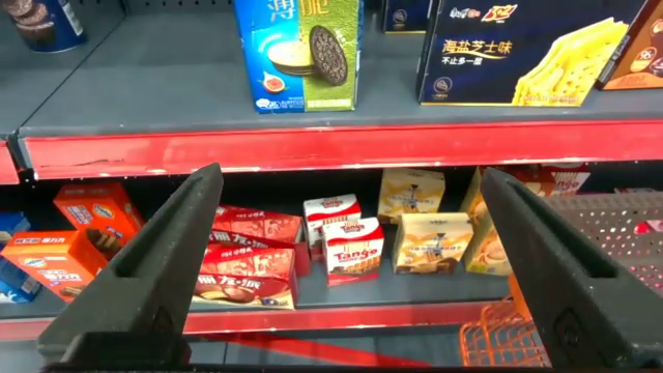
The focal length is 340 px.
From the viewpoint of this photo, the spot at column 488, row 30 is two hundred thirty-seven millimetres away.
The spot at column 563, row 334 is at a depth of seventy-eight millimetres.
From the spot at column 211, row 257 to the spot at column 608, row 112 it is four hundred twenty-four millimetres.
